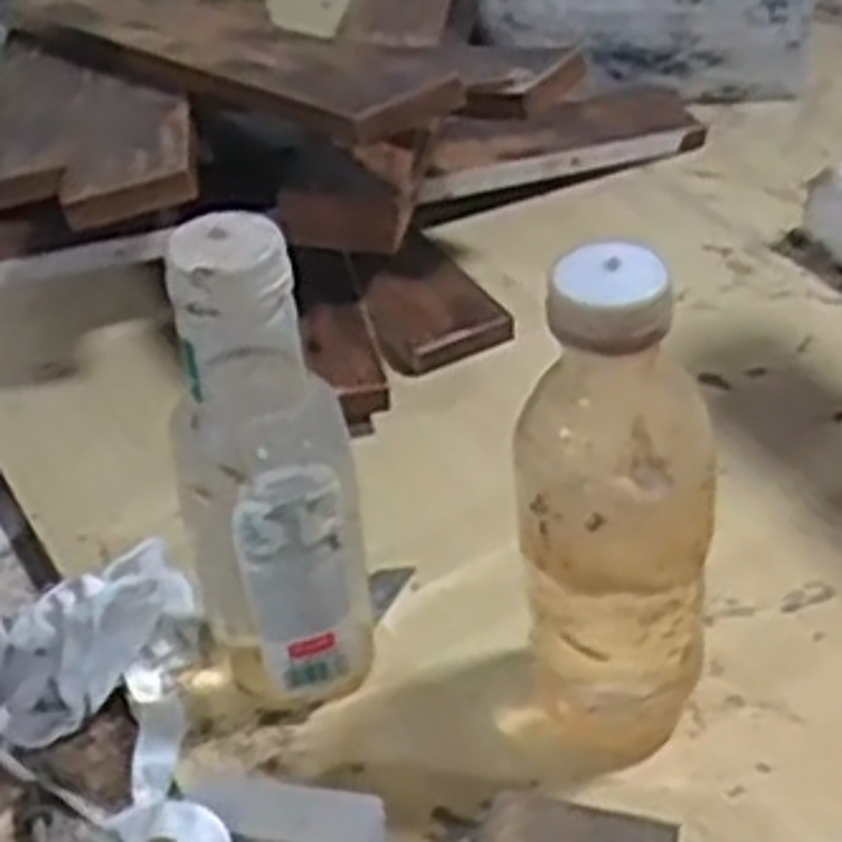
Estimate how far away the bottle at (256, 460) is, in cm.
54.6
